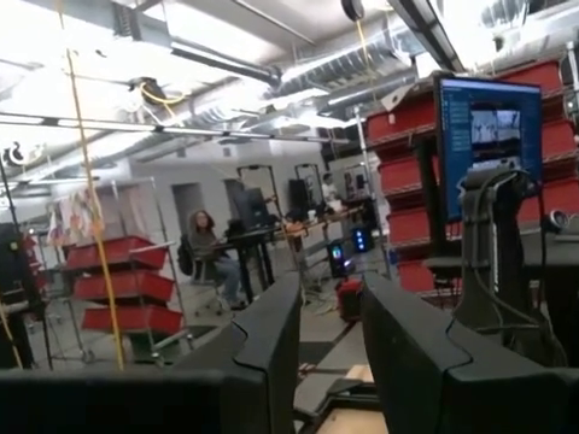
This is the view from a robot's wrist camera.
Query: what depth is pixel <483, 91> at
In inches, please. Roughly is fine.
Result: roughly 46 in
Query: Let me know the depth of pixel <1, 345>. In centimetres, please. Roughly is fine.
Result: roughly 224 cm
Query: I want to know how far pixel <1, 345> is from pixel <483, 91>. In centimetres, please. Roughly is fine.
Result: roughly 271 cm
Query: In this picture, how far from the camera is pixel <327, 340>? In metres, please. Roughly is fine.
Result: roughly 3.05 m
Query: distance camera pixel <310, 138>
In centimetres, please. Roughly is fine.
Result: roughly 569 cm
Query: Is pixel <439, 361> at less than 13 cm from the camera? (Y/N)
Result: Y
